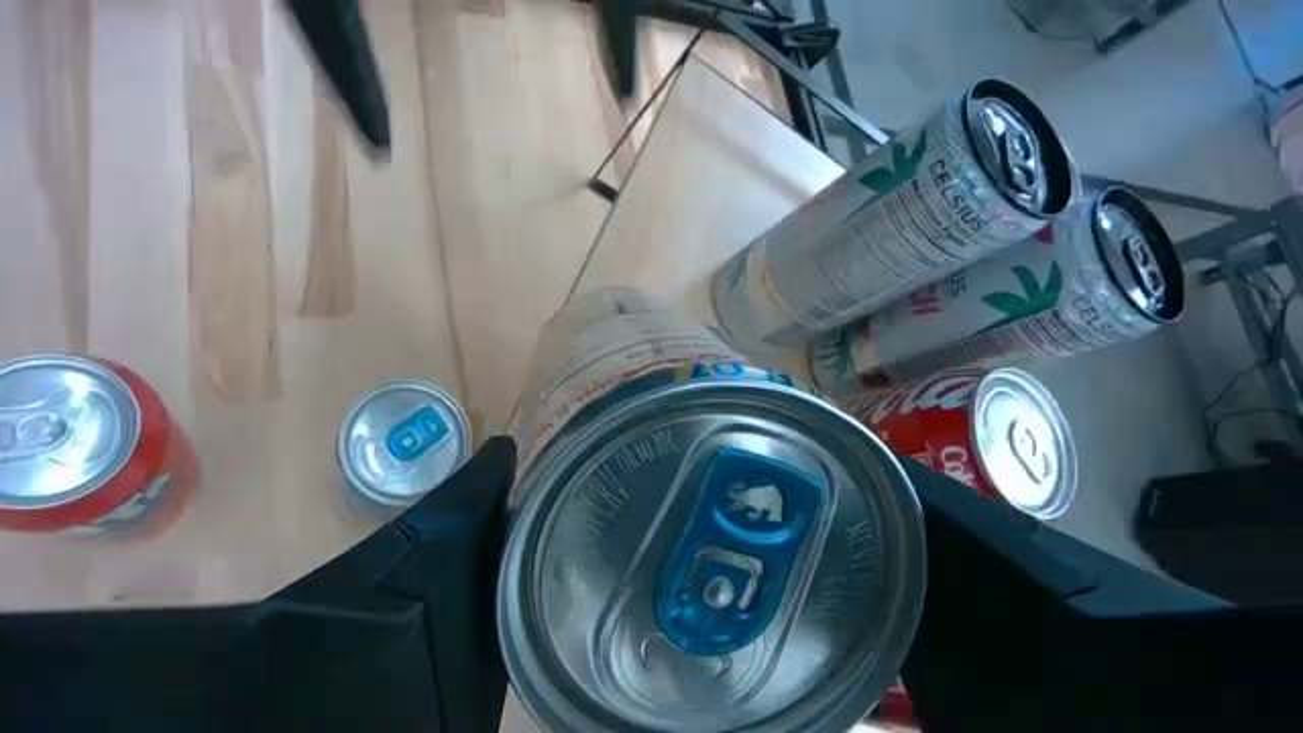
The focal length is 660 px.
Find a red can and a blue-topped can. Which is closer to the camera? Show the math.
Red can: at (970, 420), depth ≈ 22.2 cm
Blue-topped can: at (713, 577), depth ≈ 7.4 cm
Compare the depths: 7.4 < 22.2
Closer: blue-topped can
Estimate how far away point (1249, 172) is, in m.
3.441
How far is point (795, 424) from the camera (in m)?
0.073
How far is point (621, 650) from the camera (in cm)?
7.4
